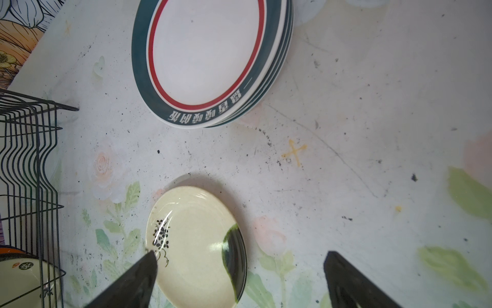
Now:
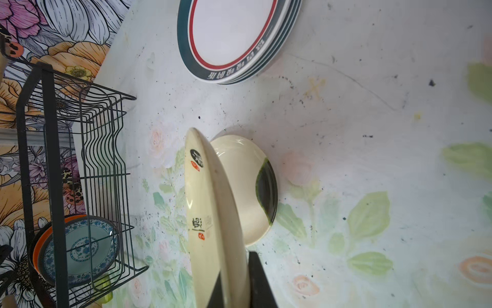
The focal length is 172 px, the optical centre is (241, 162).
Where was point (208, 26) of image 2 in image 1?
[174, 50]
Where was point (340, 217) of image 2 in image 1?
[313, 299]
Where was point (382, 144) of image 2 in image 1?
[361, 230]
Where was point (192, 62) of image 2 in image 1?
[150, 89]
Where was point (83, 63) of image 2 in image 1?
[3, 46]
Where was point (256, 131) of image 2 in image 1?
[225, 184]
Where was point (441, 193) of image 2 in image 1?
[414, 294]
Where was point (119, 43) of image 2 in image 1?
[57, 31]
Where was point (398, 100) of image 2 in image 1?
[380, 187]
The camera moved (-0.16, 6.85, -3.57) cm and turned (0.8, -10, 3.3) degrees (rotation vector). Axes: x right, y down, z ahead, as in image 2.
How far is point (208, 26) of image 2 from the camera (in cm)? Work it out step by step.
Same point in image 1: (174, 50)
Lens distortion: small, but non-square pixels can throw off triangulation
Depth by eye ≈ 24.6 cm
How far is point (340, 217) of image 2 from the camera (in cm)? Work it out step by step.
Same point in image 1: (313, 299)
Lens distortion: small, but non-square pixels can throw off triangulation
Depth by eye ≈ 19.0 cm
